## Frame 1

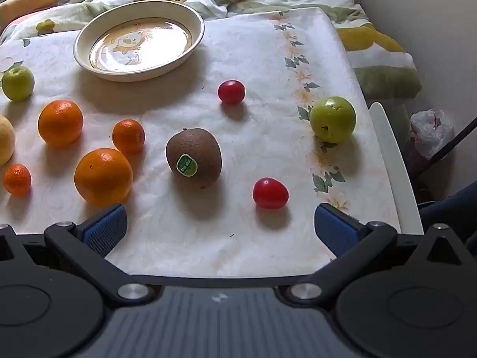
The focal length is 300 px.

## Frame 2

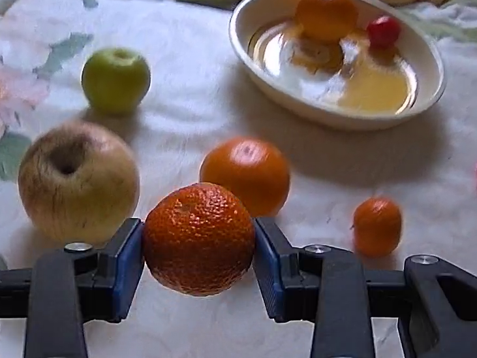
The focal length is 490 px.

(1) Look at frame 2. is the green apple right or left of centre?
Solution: Left
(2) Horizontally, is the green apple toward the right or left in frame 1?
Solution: Right
